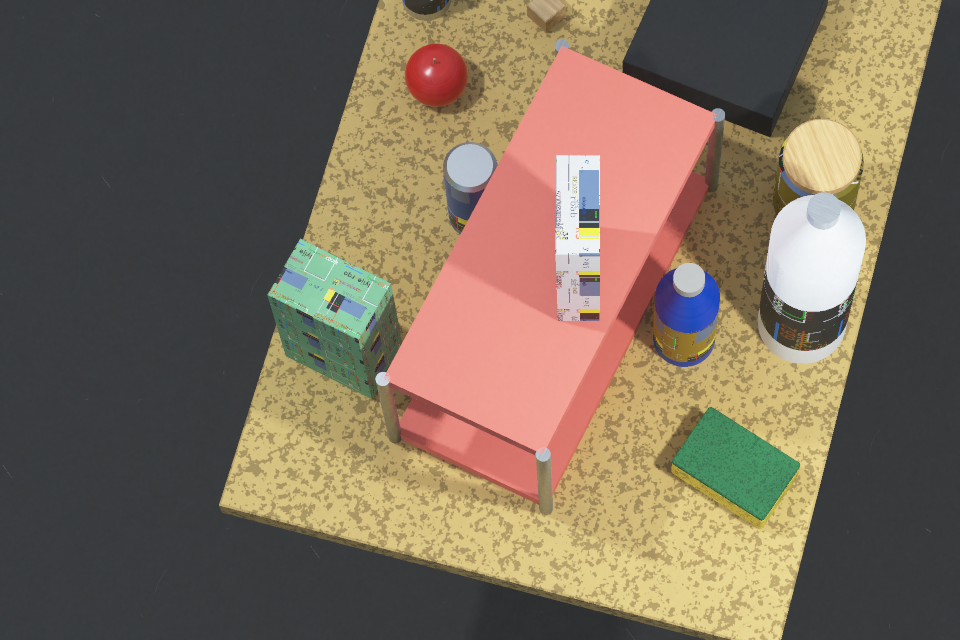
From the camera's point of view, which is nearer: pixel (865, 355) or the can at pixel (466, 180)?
can at pixel (466, 180)
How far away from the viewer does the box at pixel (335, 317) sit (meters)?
2.83
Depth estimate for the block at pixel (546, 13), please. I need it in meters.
3.09
